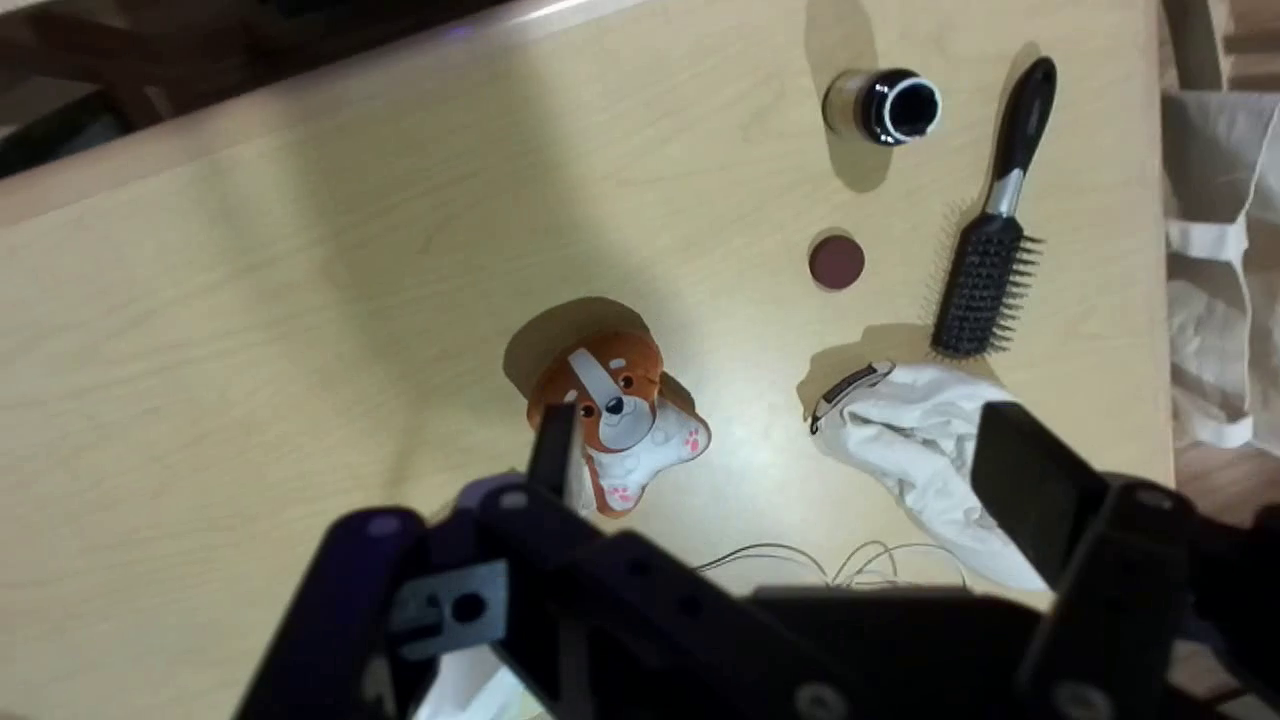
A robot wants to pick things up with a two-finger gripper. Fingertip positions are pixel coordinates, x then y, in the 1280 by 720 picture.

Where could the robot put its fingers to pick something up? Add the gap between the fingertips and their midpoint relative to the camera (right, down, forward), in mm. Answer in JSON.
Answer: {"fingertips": [[874, 161], [896, 52]], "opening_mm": 66, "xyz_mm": [154, -163, 469]}

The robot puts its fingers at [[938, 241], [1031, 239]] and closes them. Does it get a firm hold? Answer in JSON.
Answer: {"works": true}

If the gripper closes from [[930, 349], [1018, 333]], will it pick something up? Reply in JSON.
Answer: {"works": false, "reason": "slips"}

